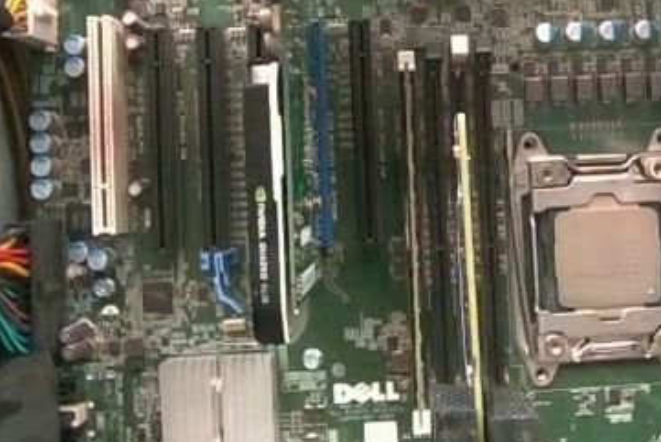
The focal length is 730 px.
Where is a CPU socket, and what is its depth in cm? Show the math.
Location: (605, 281)
Opposite edges: (599, 154), (610, 359)
Size in pixels = √((610 − 599)² + (359 − 154)²) = 205 px
Real size ≈ 8.3 cm
Distance from the camera = focal length × real size / size in pixels = 730 × 8.3 / 205 = 29.6 cm
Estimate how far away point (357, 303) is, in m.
0.30
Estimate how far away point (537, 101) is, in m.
0.30
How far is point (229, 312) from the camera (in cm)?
29.4
